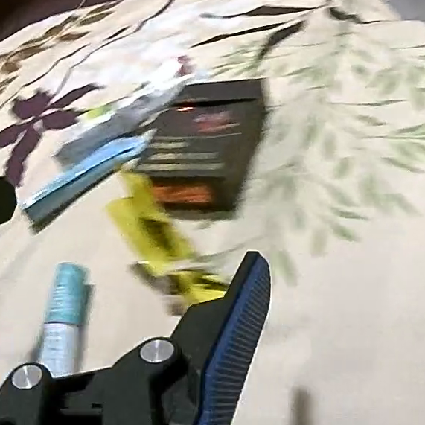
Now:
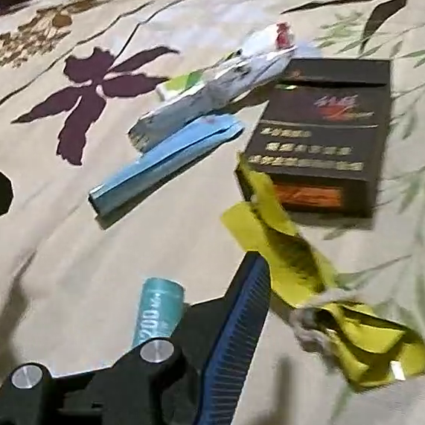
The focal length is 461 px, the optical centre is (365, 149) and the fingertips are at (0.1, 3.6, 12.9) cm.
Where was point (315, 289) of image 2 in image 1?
[174, 263]
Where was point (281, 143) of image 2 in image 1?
[164, 153]
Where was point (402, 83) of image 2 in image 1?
[278, 98]
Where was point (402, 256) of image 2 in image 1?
[254, 238]
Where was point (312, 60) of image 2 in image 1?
[201, 85]
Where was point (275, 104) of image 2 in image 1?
[164, 123]
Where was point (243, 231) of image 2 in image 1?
[119, 219]
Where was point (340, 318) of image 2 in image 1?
[188, 283]
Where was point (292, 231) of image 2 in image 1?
[162, 220]
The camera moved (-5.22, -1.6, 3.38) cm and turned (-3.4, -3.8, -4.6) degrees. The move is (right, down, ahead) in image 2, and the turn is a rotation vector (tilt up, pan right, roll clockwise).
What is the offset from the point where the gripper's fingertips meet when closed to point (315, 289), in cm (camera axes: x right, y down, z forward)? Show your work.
Same point in image 1: (174, 263)
Lens distortion: too large to triangulate
Depth ~ 14.5 cm
Right of the camera ~ -1.6 cm
Down from the camera ~ 4.6 cm
From the fingertips = (right, down, depth) - fingertips = (-1.6, 4.6, 14.5) - (0.1, 3.6, 12.9) = (-1.7, 1.0, 1.6) cm
Is that point where the fingertips would close? maybe
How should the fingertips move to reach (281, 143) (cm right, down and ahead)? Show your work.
Same point in image 1: (164, 153)
Lens distortion: too large to triangulate
Depth ~ 19.1 cm
Right of the camera = (x - centre x) * depth / focal length = (281 - 365) * 19.1 / 461 = -3.5 cm
Down from the camera = (y - centre y) * depth / focal length = (143 - 149) * 19.1 / 461 = -0.2 cm
From the fingertips = (right, down, depth) - fingertips = (-3.5, -0.2, 19.1) - (0.1, 3.6, 12.9) = (-3.6, -3.8, 6.2) cm
Is that point where the fingertips would close? no
